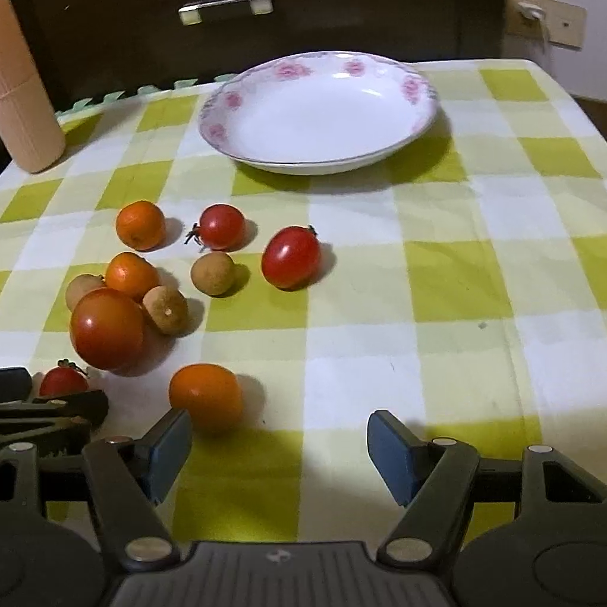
What's the minimum gripper opening that fits around the large red tomato at (292, 255)?
Answer: Around 1.2 inches.
Need depth of the metal handle from the camera.
Answer: Around 13.5 inches.
The floral-rimmed bowl — depth?
Answer: Around 13.4 inches.
